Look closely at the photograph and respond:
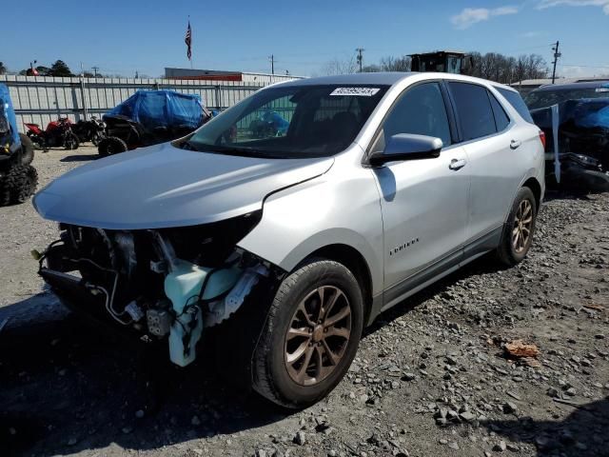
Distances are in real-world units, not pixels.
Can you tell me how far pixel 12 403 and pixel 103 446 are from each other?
30.4 inches

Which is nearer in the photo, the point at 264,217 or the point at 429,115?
the point at 264,217

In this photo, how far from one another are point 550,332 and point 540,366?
566 mm

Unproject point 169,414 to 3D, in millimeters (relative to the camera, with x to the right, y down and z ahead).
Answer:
(-744, 1027, 2766)

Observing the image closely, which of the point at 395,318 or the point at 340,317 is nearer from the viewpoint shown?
the point at 340,317

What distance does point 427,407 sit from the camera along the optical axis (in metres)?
2.81

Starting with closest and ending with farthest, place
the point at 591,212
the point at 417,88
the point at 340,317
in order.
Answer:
the point at 340,317 < the point at 417,88 < the point at 591,212

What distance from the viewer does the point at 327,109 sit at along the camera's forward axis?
3465 millimetres

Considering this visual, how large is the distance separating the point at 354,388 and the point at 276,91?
2326 millimetres

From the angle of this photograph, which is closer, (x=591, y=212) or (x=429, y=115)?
(x=429, y=115)

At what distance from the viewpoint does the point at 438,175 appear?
3445 mm

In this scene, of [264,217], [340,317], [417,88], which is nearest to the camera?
[264,217]

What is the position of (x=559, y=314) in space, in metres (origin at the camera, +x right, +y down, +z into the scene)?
(2.04, 0.69, 4.00)

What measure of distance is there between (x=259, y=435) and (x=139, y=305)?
36.0 inches

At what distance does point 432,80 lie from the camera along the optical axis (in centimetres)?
377

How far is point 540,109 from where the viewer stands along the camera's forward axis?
905 centimetres

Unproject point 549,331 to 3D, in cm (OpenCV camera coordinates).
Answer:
(182, 77, 371)

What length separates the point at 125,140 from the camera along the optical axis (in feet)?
46.4

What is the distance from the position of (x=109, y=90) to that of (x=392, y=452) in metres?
20.3

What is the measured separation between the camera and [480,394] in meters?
2.91

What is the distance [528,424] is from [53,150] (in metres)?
16.8

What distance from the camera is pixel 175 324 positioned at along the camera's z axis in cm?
234

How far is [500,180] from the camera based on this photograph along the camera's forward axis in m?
4.25
